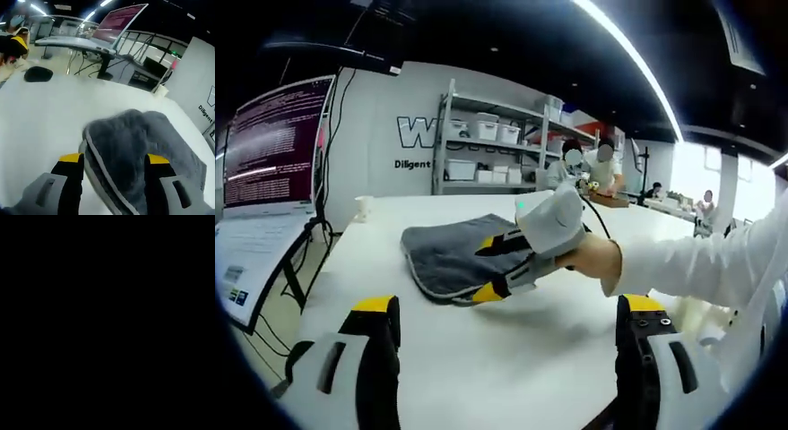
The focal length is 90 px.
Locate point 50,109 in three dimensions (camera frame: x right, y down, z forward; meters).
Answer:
(-0.120, 0.004, 0.171)

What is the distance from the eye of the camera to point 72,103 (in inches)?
8.41

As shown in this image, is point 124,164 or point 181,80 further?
point 181,80

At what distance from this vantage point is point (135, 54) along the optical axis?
149.89 inches

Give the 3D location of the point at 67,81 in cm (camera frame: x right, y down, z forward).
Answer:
(-13.0, -8.3, 27.7)

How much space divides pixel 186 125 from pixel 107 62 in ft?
2.017

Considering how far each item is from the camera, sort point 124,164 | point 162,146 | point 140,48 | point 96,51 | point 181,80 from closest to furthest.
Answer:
point 124,164
point 162,146
point 96,51
point 181,80
point 140,48

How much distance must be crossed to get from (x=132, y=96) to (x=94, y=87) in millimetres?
163

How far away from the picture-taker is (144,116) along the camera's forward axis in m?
0.263

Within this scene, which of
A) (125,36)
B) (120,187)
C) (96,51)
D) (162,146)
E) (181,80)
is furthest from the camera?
(125,36)

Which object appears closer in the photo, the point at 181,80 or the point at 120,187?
the point at 120,187

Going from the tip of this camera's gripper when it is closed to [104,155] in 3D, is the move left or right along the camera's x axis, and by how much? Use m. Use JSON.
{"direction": "left", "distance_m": 0.022}

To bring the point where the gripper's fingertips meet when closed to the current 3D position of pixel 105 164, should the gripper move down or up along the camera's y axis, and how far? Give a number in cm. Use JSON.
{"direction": "down", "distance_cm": 2.5}

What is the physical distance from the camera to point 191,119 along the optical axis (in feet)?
5.409

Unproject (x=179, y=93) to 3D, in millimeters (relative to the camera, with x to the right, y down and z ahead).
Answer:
(1841, -374, 1895)

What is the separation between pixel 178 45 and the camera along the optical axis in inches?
80.94

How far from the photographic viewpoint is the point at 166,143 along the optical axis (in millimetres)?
212

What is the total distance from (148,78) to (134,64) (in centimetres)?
50.5

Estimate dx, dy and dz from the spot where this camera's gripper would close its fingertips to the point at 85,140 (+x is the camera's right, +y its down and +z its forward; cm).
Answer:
(-5.3, -0.7, 2.2)

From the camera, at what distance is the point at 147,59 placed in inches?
113.39

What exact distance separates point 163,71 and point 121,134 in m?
2.846

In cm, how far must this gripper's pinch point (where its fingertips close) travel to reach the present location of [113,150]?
2.6

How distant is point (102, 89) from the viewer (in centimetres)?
32.2

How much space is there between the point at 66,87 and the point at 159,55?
385.3 centimetres

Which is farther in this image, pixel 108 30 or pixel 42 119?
pixel 108 30

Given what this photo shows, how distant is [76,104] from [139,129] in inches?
6.33

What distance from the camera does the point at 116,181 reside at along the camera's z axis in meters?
0.107
